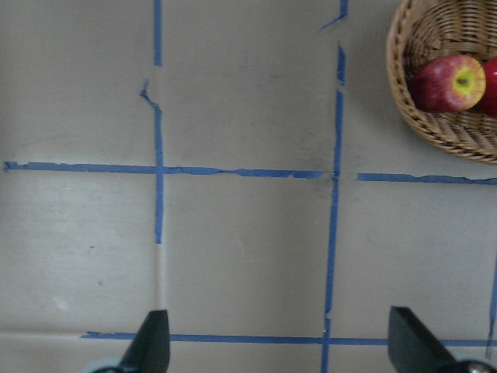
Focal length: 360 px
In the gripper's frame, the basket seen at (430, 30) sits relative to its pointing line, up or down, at 0.23 meters up.
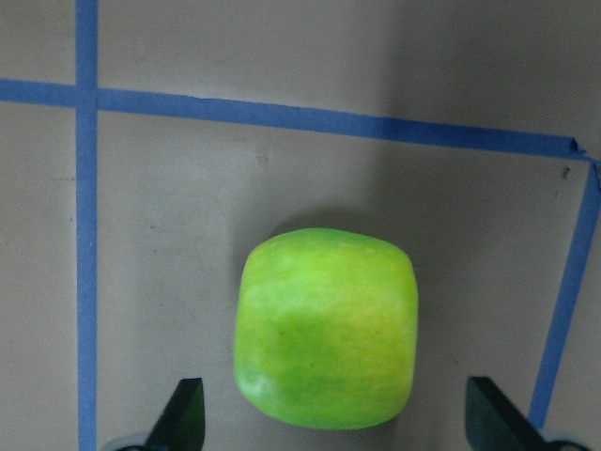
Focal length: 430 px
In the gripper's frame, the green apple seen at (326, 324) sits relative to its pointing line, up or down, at 0.03 meters up.
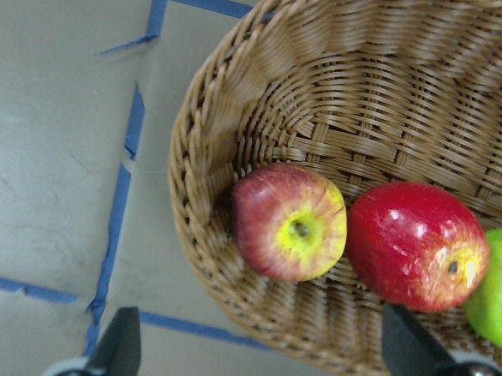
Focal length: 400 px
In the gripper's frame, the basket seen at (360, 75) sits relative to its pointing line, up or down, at 0.11 meters up.
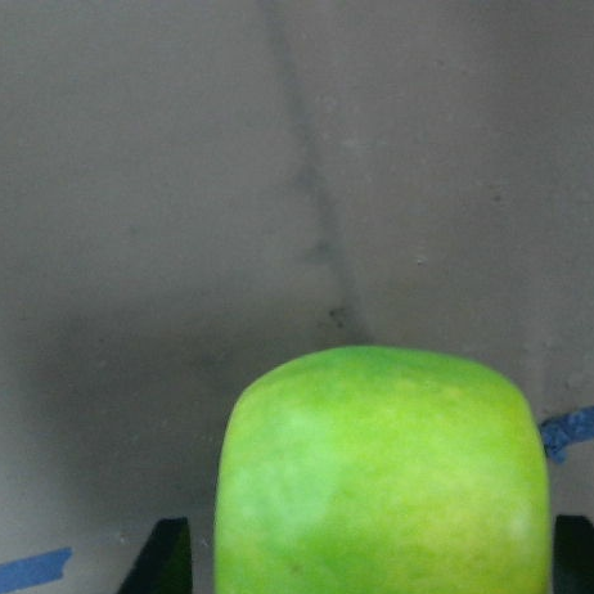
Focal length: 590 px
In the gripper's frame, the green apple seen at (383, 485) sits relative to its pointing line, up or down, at 0.03 meters up.
